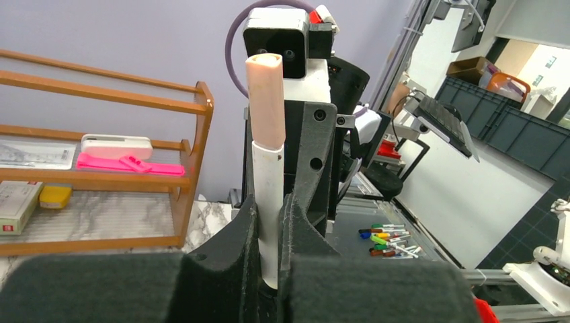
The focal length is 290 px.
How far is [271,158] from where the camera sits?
0.104 meters

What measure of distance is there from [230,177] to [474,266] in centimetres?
215.1

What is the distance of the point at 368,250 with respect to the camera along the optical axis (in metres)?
0.752

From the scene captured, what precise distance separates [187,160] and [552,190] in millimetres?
2073

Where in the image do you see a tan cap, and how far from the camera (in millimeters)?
[267,101], 91 millimeters

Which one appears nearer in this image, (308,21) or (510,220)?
(308,21)

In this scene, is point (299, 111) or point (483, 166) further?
point (483, 166)

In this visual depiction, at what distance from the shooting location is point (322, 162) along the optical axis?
0.180m

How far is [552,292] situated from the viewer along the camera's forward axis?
750mm

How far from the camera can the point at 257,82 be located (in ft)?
0.288

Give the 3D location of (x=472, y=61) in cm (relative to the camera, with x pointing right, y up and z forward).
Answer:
(155.2, 86.7, 241.8)

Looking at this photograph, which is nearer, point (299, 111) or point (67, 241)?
point (299, 111)

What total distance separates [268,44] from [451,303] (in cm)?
18.9

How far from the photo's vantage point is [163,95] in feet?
1.553

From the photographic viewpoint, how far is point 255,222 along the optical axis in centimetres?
10.3

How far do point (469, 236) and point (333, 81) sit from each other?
7.950 feet

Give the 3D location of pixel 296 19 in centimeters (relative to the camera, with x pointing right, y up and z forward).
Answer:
(0.5, 9.4, 18.6)

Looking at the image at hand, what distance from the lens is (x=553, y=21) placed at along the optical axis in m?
2.161
